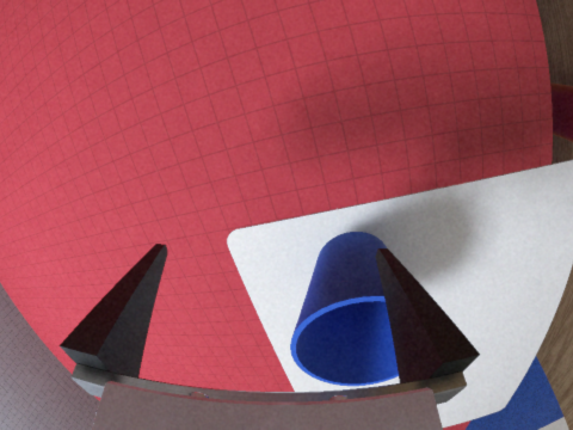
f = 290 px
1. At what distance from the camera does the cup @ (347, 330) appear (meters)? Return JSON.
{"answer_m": 0.186}
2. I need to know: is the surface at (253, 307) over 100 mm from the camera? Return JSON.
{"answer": true}
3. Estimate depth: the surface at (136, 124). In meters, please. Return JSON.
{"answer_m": 0.178}
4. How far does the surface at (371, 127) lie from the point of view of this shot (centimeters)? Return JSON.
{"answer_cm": 16.5}
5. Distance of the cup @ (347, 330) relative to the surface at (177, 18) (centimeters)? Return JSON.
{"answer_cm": 23.6}
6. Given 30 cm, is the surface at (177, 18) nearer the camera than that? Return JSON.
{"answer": true}
